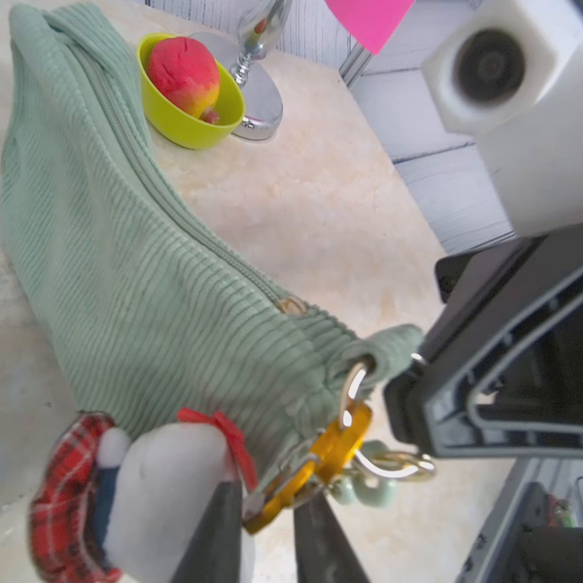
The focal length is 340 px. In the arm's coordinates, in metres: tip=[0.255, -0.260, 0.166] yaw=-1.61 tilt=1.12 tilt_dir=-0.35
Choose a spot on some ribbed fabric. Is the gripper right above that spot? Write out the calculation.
Ribbed fabric: at (164, 324)
Where the gripper would land: (258, 491)
Offset right in the image ~ -0.027 m
Offset up in the image ~ 0.053 m
Image right, in the arm's axes = (cos(yaw), sin(yaw)) = (cos(-1.61), sin(-1.61)) = (-0.039, -0.999)
Image up, in the arm's axes = (-sin(yaw), cos(yaw)) = (0.999, -0.039)
Move = offset right * image right + offset up * image up = -0.027 * (-0.039, -0.999) + 0.053 * (0.999, -0.039) = (0.054, 0.025) m
Target = tip + move = (0.255, -0.260) + (0.054, 0.025) = (0.309, -0.235) m
Distance to move = sqrt(0.054**2 + 0.025**2) = 0.060 m
Lined up (within 0.02 m)? 0.060 >= 0.02, so no
